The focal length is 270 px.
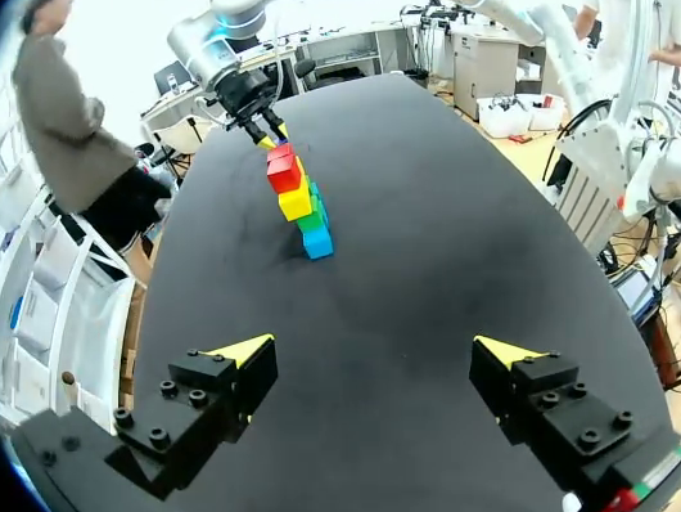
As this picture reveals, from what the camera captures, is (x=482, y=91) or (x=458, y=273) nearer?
(x=458, y=273)

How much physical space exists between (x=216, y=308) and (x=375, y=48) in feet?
9.73

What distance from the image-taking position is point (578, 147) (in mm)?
404

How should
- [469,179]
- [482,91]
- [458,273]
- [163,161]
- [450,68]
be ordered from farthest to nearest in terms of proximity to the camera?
[450,68] → [163,161] → [482,91] → [469,179] → [458,273]

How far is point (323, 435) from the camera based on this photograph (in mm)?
226

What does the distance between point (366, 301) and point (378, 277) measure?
0.03 m

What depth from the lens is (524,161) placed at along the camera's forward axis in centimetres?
146.6

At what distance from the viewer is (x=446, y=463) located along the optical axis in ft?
0.59

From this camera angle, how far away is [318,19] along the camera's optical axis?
197.7 cm

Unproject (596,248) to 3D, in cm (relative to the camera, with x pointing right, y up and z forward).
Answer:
(73.6, 0.8, 52.1)

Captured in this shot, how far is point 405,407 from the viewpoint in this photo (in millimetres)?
226

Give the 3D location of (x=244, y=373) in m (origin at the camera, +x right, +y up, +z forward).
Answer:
(-0.032, -0.039, 0.080)

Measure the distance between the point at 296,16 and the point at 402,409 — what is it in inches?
123.09

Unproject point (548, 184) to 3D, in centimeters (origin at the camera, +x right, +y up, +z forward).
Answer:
(91.3, 31.0, 91.0)

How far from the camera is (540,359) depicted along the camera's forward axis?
0.224ft

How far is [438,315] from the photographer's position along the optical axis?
27.2cm

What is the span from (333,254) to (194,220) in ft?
1.04

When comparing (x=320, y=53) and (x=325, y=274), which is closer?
(x=325, y=274)

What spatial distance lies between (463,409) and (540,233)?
252mm

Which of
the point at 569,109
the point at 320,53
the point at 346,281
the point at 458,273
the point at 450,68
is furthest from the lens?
the point at 320,53

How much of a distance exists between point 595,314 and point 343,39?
310.1 cm

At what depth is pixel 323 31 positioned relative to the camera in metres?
2.01

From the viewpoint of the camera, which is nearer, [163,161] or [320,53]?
[163,161]
